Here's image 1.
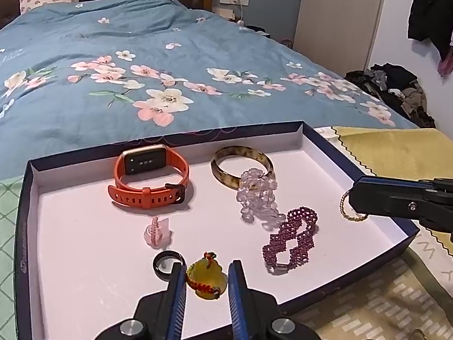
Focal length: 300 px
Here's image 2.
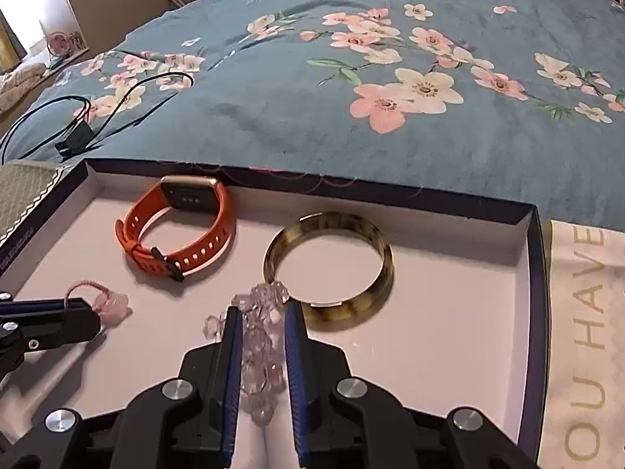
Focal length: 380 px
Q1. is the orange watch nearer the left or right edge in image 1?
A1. Left.

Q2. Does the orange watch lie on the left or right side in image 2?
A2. Left.

